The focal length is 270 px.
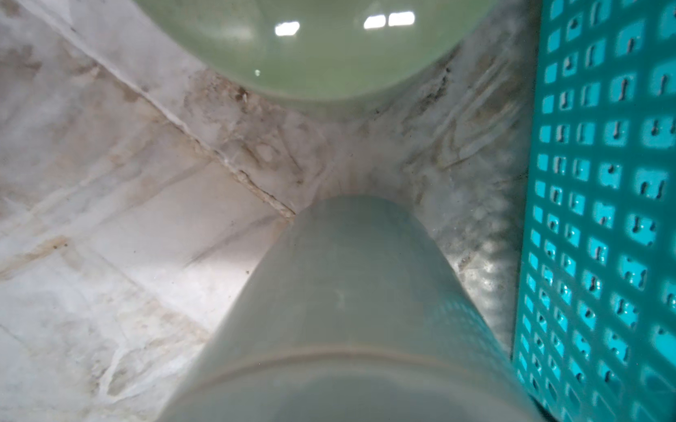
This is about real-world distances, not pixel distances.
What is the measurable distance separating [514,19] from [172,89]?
0.155 m

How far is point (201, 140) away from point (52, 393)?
0.570 feet

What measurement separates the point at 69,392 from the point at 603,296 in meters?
0.270

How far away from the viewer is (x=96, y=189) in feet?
0.465

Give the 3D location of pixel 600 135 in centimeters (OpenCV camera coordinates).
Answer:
(8.2, -2.2, 8.0)

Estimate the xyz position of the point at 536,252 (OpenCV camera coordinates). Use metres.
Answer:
(0.093, 0.019, 0.122)

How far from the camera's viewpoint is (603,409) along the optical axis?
0.080 m

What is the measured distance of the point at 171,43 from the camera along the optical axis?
125 millimetres

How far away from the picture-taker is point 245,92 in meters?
0.128

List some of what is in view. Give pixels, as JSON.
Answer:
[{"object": "green canister", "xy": [314, 28]}, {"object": "grey-green canister", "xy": [348, 302]}]

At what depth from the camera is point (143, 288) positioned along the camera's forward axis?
153mm

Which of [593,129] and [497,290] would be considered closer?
[593,129]

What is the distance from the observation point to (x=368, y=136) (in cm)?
13.0

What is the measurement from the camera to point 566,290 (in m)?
0.098

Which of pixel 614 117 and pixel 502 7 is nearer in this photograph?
pixel 614 117

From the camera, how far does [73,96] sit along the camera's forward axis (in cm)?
13.2

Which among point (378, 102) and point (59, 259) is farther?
point (59, 259)

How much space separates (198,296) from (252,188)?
65 millimetres
